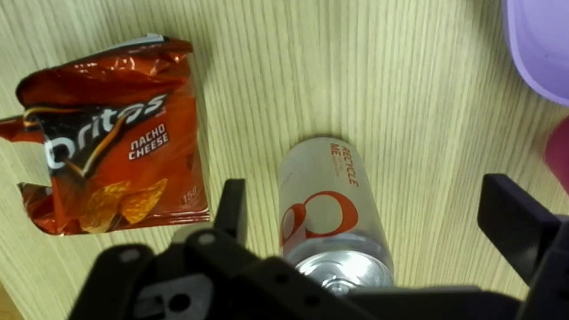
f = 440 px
Question: depth from camera for pixel column 566, row 247
Answer in a sentence.
Answer: I'd estimate 0.110 m.

Question: How far do you reckon pixel column 566, row 247 is from pixel column 240, row 112? Answer in a sentence.
Answer: They're about 0.201 m apart.

Question: how far away is pixel column 480, row 125 from pixel column 231, row 189
Tell me briefly.
Answer: Just about 0.201 m.

Question: For this image, determine the depth of pixel column 372, row 168. Answer in a sentence.
Answer: It's roughly 0.301 m from the lens.

Question: whether pixel column 231, row 189 is farther from the viewer than pixel column 471, row 90
Answer: no

